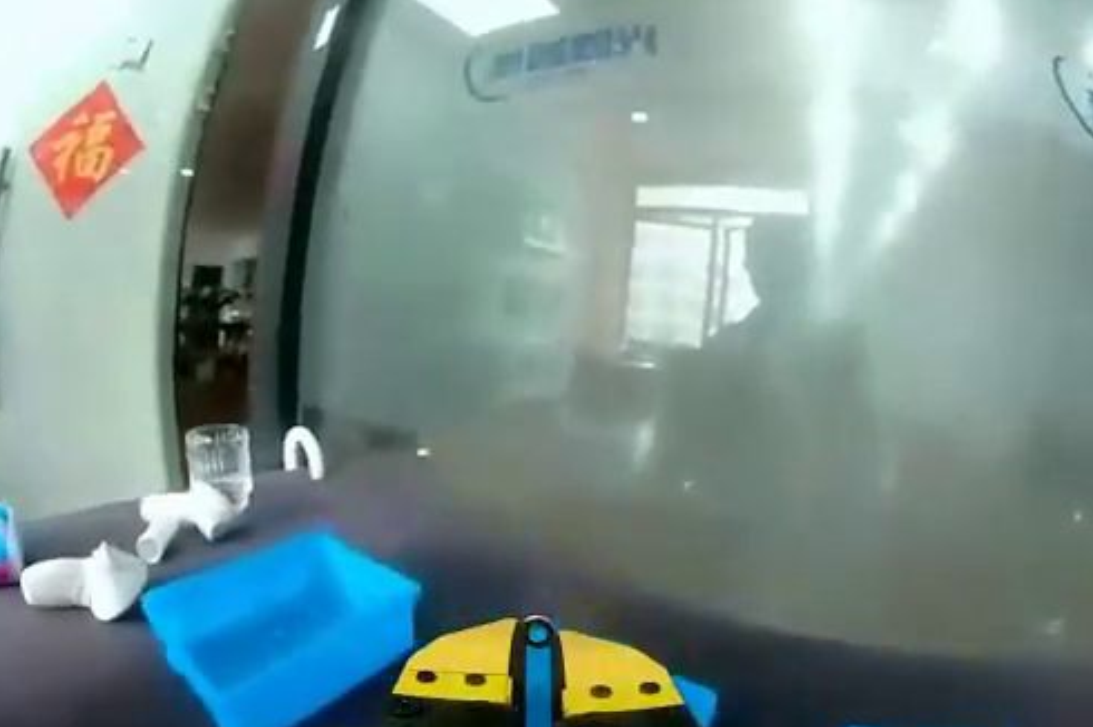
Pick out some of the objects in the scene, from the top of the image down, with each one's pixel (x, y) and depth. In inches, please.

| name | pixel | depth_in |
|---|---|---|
| white curved hook | [300, 444] | 24.5 |
| clear drinking glass | [217, 456] | 17.2 |
| white plastic pipe fitting | [204, 507] | 14.6 |

